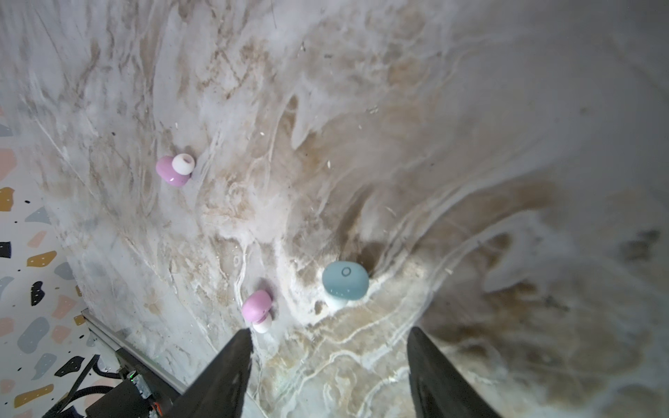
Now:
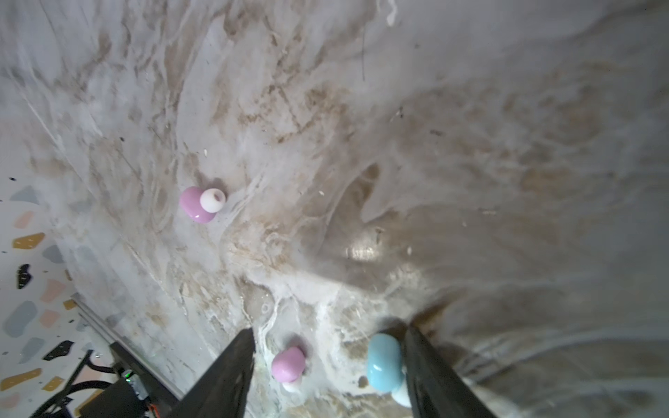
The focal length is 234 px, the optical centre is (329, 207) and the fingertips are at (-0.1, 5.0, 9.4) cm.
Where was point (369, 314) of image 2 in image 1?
[312, 235]
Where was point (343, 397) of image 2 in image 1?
[306, 330]
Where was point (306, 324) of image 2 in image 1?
[268, 264]
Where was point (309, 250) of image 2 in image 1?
[260, 190]
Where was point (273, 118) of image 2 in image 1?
[220, 79]
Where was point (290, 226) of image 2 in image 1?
[244, 172]
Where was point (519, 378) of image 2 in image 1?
[423, 255]
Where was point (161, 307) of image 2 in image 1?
[156, 293]
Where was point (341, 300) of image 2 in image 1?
[290, 230]
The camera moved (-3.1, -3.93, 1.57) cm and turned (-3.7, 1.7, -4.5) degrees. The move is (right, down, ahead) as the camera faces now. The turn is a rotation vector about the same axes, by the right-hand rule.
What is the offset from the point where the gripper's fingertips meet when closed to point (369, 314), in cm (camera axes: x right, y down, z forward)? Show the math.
In image 1: (312, 235)
Lens distortion: small
Without the rotation = (312, 235) rotated by (3.7, -1.7, 4.5) degrees = (304, 218)
Parallax in y = 218 - 314 = -96 px
Pixels from centre = 218 - 207 = 11 px
Depth = (focal length × move down - pixels from centre × move ahead) / parallax = (234 × (-3.93) - 11 × 1.57) / (-96) = (-919.62 - 17.27) / (-96) = -936.89 / (-96) = 9.8 cm
Right of the camera ≈ 1.7 cm
Down from the camera ≈ 4.2 cm
From the fingertips = (right, down, depth) - fingertips = (1.7, 4.2, 9.8) - (-0.1, 5.0, 9.4) = (1.8, -0.8, 0.4) cm
Between the fingers? maybe
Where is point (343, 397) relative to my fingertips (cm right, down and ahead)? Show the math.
In image 1: (306, 330)
Lens distortion: small
Without the rotation = (306, 330) rotated by (3.7, -1.7, 4.5) degrees = (291, 309)
Parallax in y = 309 - 397 = -88 px
Pixels from centre = 309 - 207 = 102 px
Depth = (focal length × move down - pixels from centre × move ahead) / parallax = (234 × (-3.93) - 102 × 1.57) / (-88) = (-919.62 - 160.14) / (-88) = -1079.76 / (-88) = 12.3 cm
Right of the camera ≈ 0.7 cm
Down from the camera ≈ 9.4 cm
From the fingertips = (right, down, depth) - fingertips = (0.7, 9.4, 12.3) - (-0.1, 5.0, 9.4) = (0.8, 4.4, 2.9) cm
Between the fingers? no
